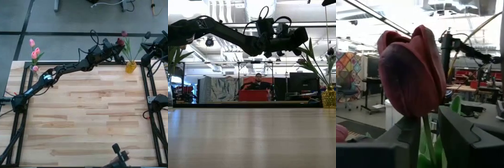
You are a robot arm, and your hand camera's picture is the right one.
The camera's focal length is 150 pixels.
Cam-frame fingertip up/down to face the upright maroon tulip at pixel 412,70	up
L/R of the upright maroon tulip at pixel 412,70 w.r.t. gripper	left
